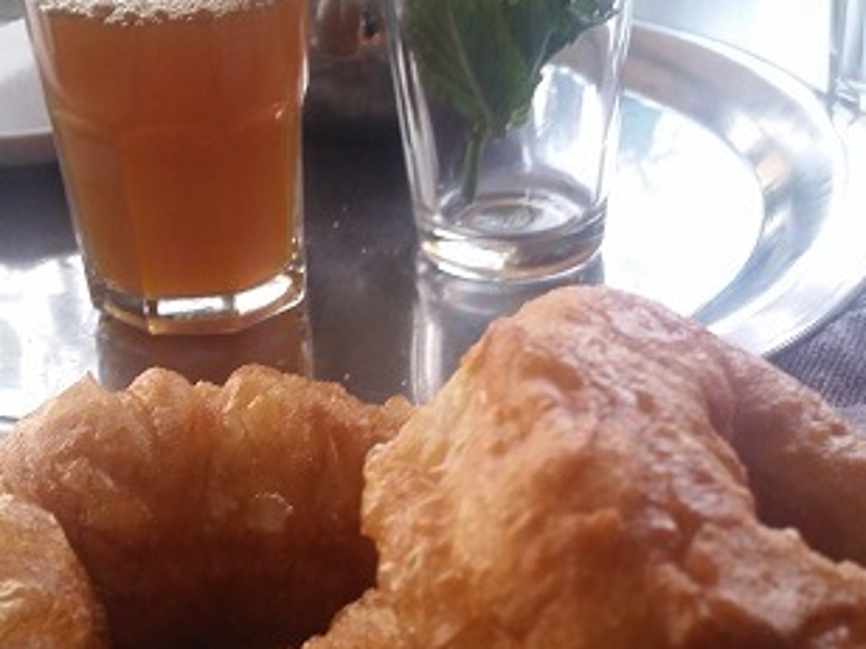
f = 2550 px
What is the depth value of the clear glass at (x=167, y=49)? Its depth is about 18.0 in.
Could you estimate how far the round metal tray at (x=743, y=195) is from the camera? Looks like 20.6 in.
At what distance from the camera does pixel (x=617, y=481) appear? Pixel (x=617, y=481) sits about 13.1 in away.
From where this photo was taken, how far away is pixel (x=189, y=608)? 15.5 in or so.
Relative to the camera, is pixel (x=265, y=574) nearer than pixel (x=451, y=577)? Yes or no? No
The round metal tray at (x=743, y=195) to the clear glass at (x=167, y=49), how far? Just about 5.2 in.
Could you tell me how far apart pixel (x=617, y=481) and pixel (x=451, y=577) really are? Looks like 1.1 in.
